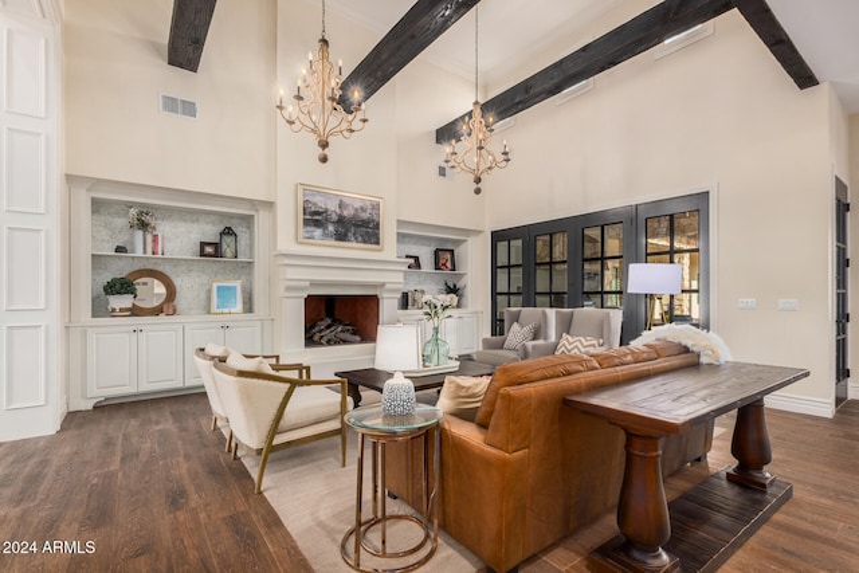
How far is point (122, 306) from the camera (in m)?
4.52
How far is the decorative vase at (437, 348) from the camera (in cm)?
383.8
